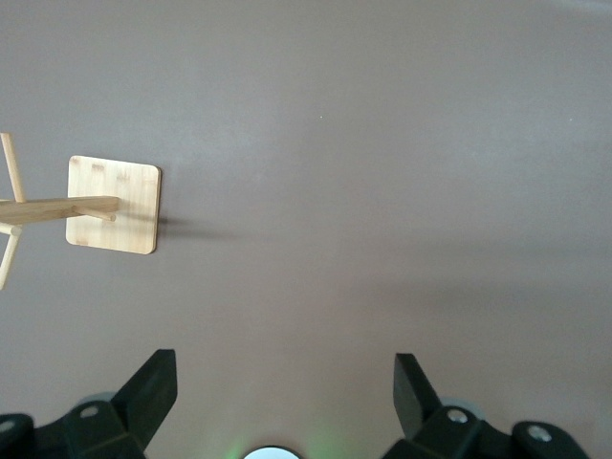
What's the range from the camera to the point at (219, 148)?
650 millimetres
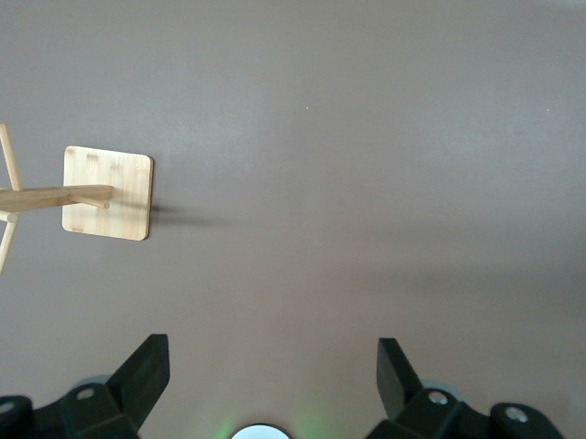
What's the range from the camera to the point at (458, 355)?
690 millimetres
